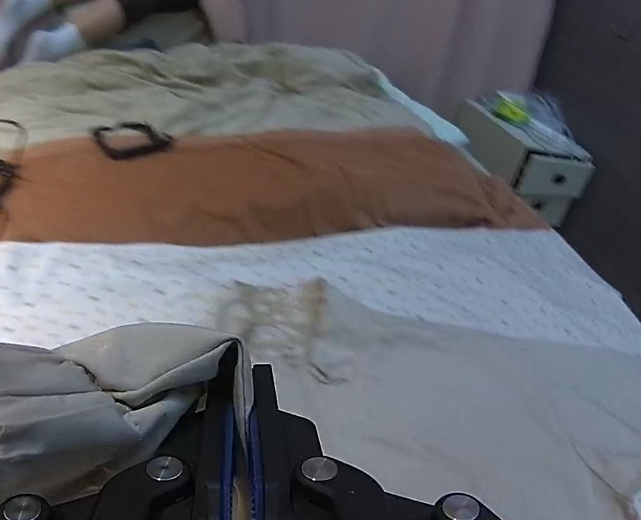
From where this photo was taken, how far away is the bedside box @ (x=529, y=158) (inches)? Answer in JSON.
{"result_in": 56.2}

camera to the surface at (x=50, y=218) distance pls
[inches] Answer in JSON.
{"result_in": 21.3}

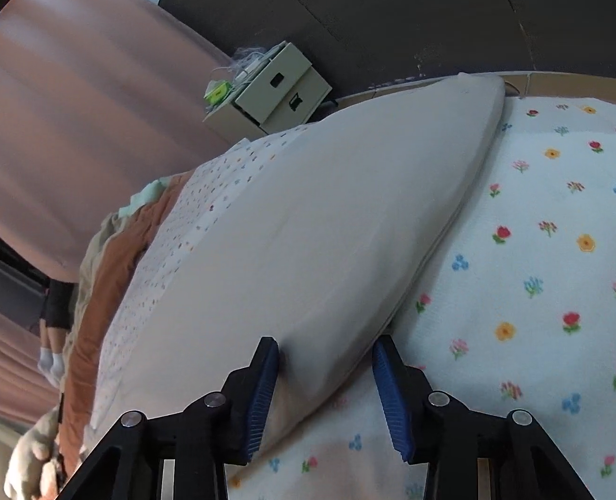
From where this photo was taken, how far away is the flower-print cover @ (x=554, y=277) (inches)? Answer in JSON.
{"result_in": 2.8}

camera to the surface at (x=536, y=156) distance pls
[inches] Answer in JSON.
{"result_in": 3.7}

